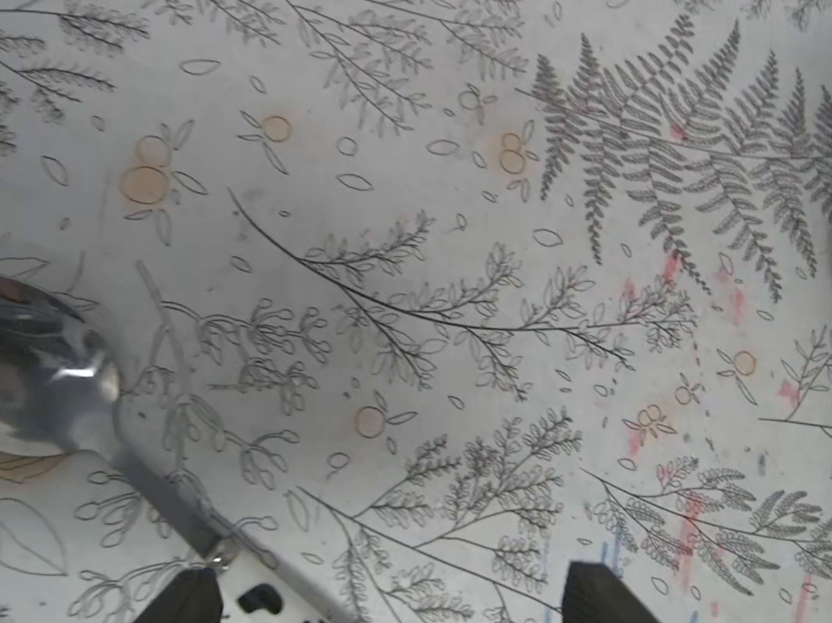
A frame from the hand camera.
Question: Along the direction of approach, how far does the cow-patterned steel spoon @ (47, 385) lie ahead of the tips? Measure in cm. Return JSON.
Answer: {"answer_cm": 4.4}

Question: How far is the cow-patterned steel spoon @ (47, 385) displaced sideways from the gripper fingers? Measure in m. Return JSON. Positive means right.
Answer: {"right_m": -0.083}

